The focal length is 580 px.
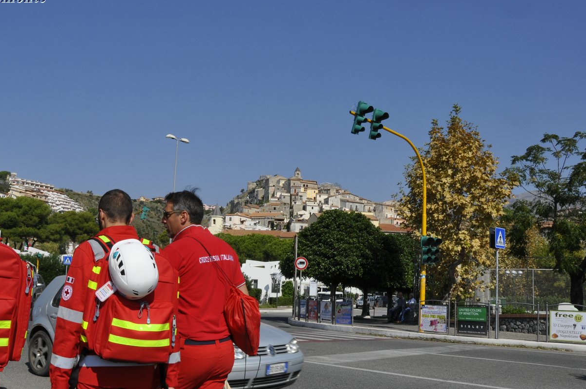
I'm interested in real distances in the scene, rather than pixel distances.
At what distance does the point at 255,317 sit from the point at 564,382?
25.1ft

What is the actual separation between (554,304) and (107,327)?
65.7 feet

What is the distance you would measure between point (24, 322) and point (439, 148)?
2379 cm

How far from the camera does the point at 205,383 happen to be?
3445 mm

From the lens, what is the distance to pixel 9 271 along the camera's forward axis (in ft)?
9.50

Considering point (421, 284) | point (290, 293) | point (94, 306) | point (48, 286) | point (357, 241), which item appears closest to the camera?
point (94, 306)

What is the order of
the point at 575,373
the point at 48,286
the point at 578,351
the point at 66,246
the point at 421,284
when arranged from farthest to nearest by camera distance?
the point at 66,246 → the point at 421,284 → the point at 578,351 → the point at 575,373 → the point at 48,286

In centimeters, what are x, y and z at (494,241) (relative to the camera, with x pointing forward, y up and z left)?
(1892, -153, -650)

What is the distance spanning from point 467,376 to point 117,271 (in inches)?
329

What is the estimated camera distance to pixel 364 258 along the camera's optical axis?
118ft

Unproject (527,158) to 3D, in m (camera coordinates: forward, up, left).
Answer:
(26.41, 1.60, -10.47)

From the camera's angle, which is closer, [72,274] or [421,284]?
[72,274]

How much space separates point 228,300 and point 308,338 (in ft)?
46.9

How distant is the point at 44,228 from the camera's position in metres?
74.0

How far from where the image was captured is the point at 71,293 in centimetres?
297

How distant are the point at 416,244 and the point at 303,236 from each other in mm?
12382

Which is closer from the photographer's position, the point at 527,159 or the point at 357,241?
the point at 527,159

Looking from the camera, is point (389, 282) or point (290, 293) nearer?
point (389, 282)

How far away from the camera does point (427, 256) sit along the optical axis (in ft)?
64.9

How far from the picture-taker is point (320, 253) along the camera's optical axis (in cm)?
3665

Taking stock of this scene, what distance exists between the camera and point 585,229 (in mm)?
24378

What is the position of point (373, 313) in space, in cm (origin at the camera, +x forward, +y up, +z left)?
(4905, -1014, -685)

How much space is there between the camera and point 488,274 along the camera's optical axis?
28643 mm
